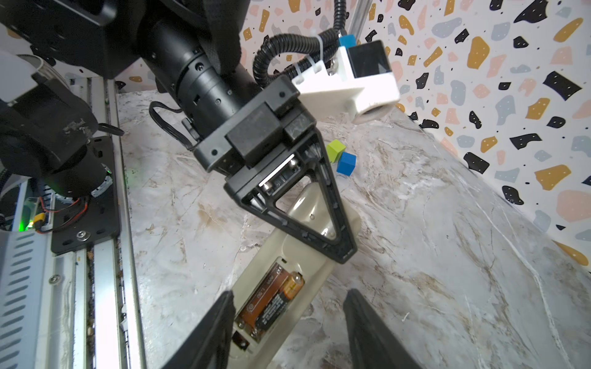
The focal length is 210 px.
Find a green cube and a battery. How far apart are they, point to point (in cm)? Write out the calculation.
Green cube: pixel (335, 148), depth ≈ 43.7 cm
Battery: pixel (292, 286), depth ≈ 13.6 cm
Offset across the image ≈ 16.1 cm
Depth offset = 43.7 - 13.6 = 30.1 cm
Total distance = √(offset across the image² + depth offset²) = √(16.1² + 30.1²) = 34.1 cm
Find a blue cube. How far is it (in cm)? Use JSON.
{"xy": [345, 167], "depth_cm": 42.3}
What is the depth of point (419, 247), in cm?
36.4
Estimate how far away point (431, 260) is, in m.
0.35
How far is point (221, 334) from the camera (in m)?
0.08
